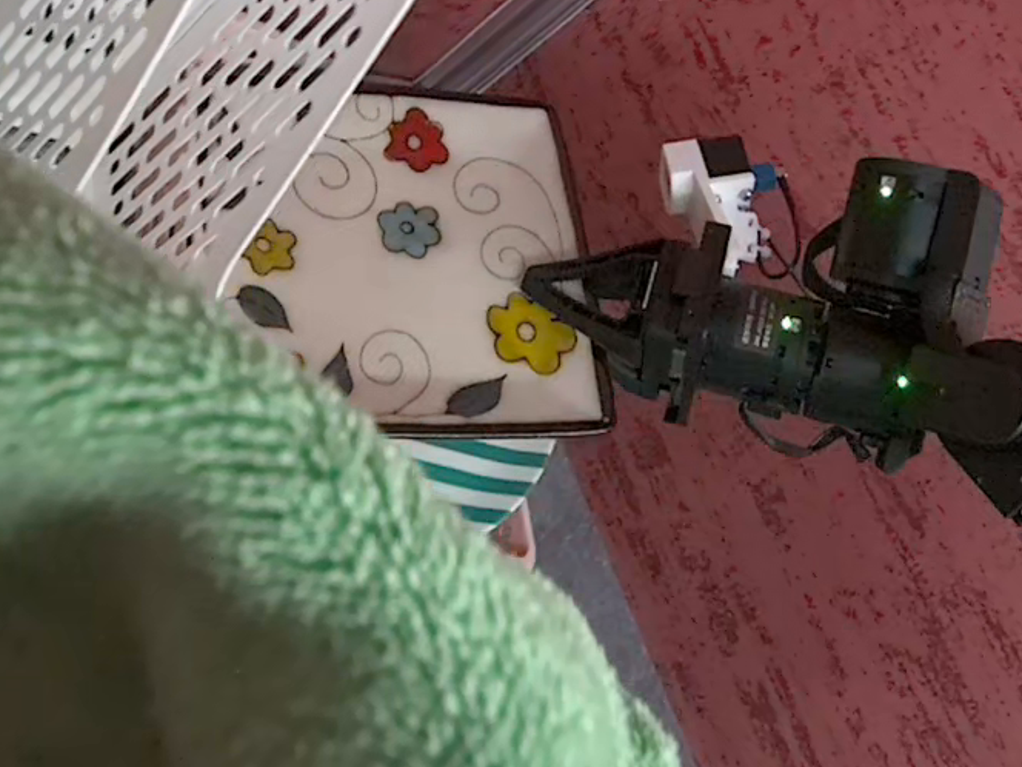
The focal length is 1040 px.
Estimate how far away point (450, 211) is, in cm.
58.0
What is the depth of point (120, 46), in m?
0.393
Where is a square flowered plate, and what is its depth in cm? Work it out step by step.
Location: (430, 202)
Edges: (417, 93), (417, 435)
Span in the image = 435 - 93 = 342 px
Physical span ≈ 19.2 cm
Depth = focal length · physical span / span in the image = 1040 · 19.2 / 342 = 58.4 cm
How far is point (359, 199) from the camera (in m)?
0.570
